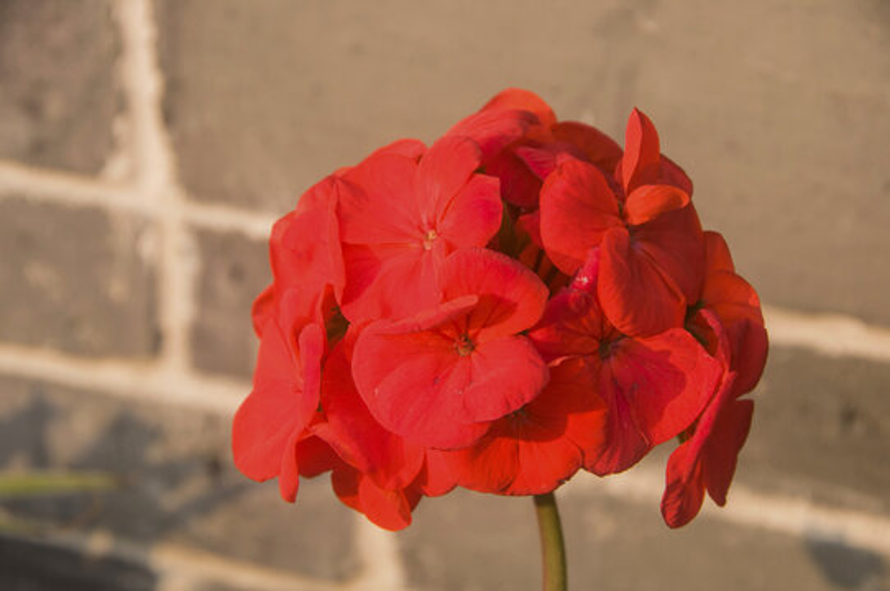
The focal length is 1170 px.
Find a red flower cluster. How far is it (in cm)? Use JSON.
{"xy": [500, 322], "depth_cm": 23.6}
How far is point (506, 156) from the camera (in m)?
0.257
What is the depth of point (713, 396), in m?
0.243
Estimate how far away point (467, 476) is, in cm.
24.1
